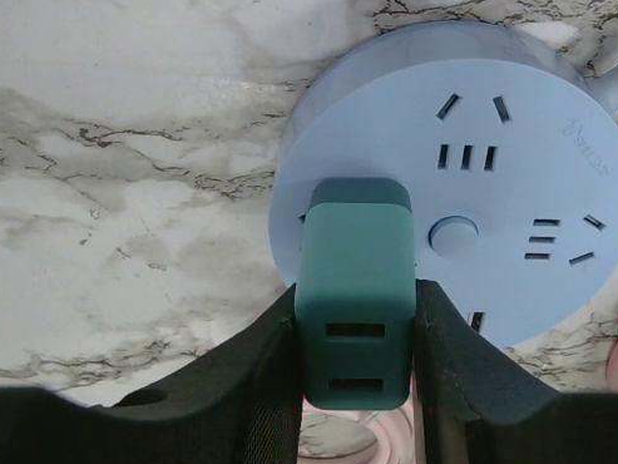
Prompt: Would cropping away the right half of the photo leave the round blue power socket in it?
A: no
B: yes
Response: A

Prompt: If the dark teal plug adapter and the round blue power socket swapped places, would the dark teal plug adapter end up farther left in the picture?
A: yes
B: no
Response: B

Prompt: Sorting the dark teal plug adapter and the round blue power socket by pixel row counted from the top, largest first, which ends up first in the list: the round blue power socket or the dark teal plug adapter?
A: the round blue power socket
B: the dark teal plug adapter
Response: B

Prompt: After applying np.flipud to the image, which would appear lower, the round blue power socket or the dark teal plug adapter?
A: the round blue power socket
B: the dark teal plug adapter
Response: A

